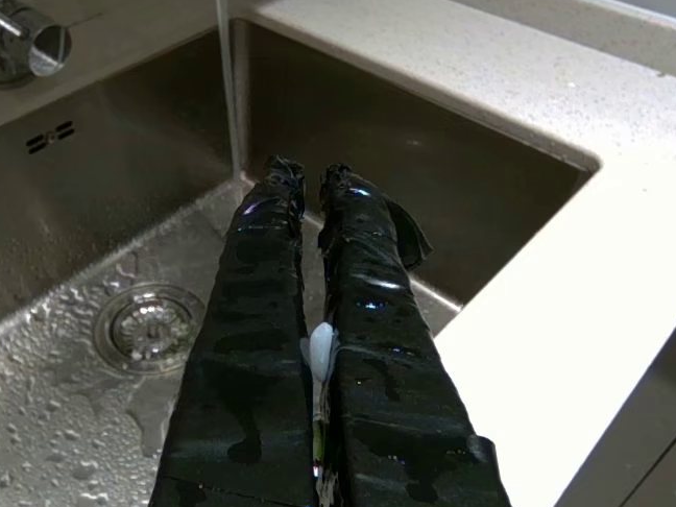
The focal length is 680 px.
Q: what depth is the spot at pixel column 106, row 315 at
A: 66.7 centimetres
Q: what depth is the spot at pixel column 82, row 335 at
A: 64.6 centimetres
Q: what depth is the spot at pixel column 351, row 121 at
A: 69.7 centimetres
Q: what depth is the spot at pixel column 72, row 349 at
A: 63.2 centimetres
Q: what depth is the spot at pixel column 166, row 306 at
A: 68.7 centimetres
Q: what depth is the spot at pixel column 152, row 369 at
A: 63.3 centimetres
